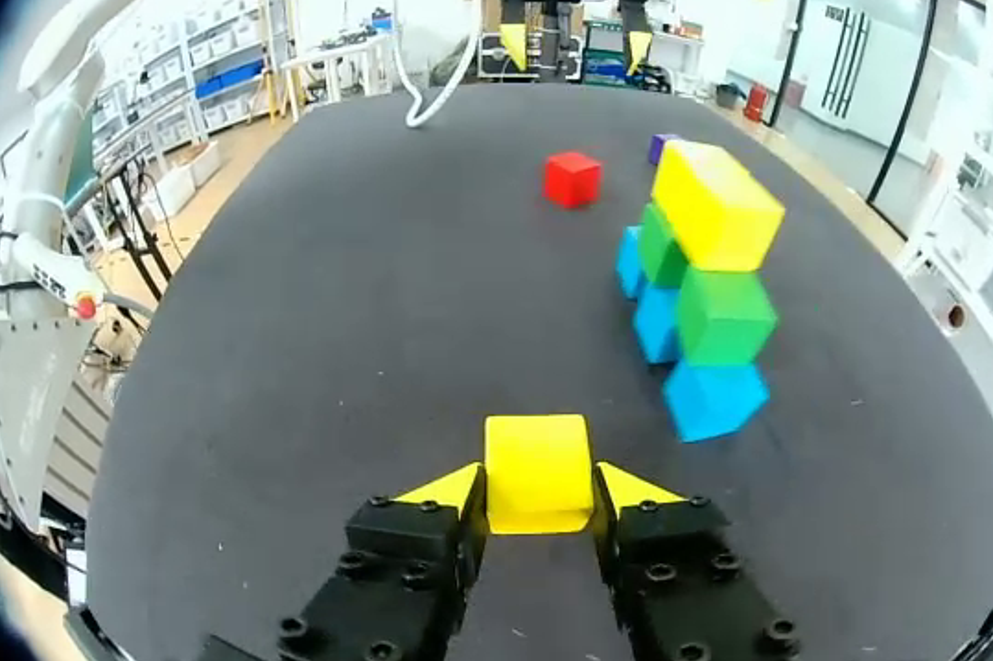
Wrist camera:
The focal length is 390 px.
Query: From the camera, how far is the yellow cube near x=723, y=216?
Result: 4.9 inches
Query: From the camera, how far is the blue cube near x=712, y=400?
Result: 5.6 inches
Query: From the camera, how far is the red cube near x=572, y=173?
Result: 10.1 inches
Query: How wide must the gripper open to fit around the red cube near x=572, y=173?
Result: 1.5 inches
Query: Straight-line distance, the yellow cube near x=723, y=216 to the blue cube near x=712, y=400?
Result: 2.7 inches
